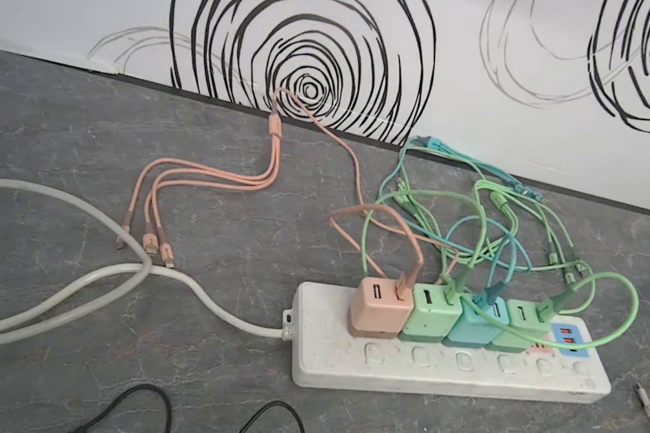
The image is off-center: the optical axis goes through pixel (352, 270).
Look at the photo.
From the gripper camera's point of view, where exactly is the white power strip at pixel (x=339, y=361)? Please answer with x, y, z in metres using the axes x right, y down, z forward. (-0.009, 0.058, 0.333)
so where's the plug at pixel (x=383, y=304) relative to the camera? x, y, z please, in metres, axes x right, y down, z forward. (0.023, 0.017, 0.319)
